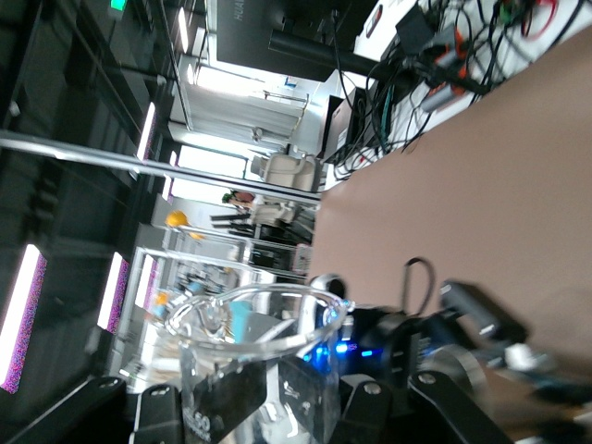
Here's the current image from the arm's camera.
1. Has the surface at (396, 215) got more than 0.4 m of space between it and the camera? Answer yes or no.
Yes
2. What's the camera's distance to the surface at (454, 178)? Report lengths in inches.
22.3 in
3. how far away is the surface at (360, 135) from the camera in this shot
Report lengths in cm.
97.9 cm
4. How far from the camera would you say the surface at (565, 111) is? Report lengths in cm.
38.9 cm
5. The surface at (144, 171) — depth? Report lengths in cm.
123.3 cm
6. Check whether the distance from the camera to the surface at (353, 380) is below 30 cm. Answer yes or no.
Yes
